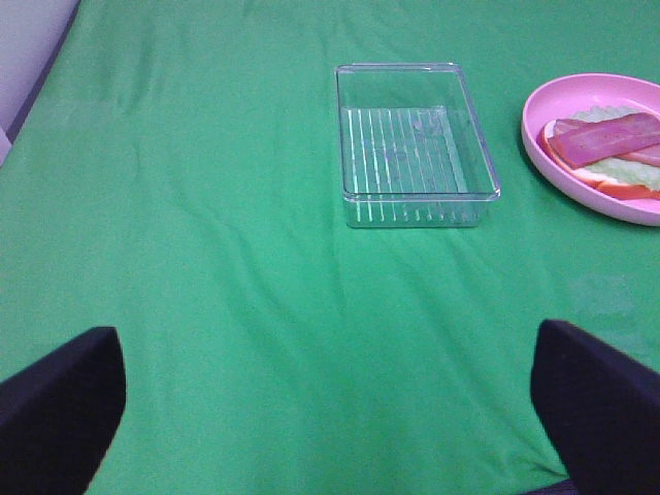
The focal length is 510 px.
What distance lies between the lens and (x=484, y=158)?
0.458 m

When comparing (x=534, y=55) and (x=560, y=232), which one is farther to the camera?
(x=534, y=55)

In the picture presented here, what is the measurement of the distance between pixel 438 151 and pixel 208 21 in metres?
0.364

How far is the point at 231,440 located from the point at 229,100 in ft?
1.202

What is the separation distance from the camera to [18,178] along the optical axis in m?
0.484

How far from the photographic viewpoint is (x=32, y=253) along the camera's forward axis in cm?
43.2

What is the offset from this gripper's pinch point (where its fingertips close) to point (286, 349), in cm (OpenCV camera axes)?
(-3.1, 6.1, 26.1)

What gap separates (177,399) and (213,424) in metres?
0.032

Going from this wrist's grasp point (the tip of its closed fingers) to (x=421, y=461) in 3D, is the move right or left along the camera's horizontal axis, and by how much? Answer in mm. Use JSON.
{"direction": "right", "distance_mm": 61}

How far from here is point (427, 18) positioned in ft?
2.282

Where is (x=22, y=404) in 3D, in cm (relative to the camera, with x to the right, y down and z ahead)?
(-5.0, 2.9, 8.3)

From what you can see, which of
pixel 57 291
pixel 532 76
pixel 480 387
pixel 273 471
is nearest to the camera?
pixel 273 471

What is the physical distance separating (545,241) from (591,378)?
0.384 metres

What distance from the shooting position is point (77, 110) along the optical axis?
0.551 meters

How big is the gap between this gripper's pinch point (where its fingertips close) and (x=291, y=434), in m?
0.249

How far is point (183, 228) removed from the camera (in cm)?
45.3

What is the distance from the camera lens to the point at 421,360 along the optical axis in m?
0.379

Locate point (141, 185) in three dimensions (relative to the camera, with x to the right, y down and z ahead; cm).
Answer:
(-17.6, -3.8, 48.4)

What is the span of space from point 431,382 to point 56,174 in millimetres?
390

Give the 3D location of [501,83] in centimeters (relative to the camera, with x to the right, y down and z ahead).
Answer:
(20.5, -16.8, 60.5)

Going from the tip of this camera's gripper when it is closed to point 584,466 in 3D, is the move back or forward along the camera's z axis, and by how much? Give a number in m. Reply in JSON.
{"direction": "back", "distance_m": 0.019}

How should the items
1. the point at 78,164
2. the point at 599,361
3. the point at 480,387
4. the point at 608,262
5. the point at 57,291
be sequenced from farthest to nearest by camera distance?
the point at 78,164
the point at 608,262
the point at 57,291
the point at 480,387
the point at 599,361

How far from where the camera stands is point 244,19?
0.681 meters

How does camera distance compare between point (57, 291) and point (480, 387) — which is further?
point (57, 291)

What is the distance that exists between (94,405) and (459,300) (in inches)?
13.59

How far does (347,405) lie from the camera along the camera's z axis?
0.357 metres

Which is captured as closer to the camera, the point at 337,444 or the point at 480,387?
the point at 337,444
